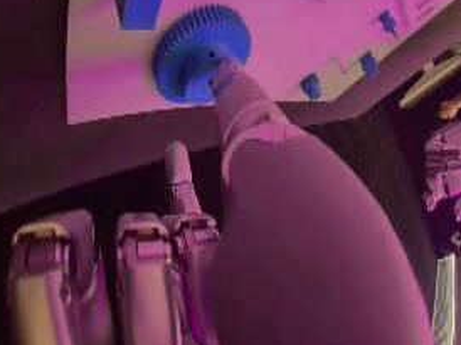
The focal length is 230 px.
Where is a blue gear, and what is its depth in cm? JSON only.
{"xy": [190, 53], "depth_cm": 11.4}
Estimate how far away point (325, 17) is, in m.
0.151
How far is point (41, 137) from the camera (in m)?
0.115
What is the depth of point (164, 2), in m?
0.088
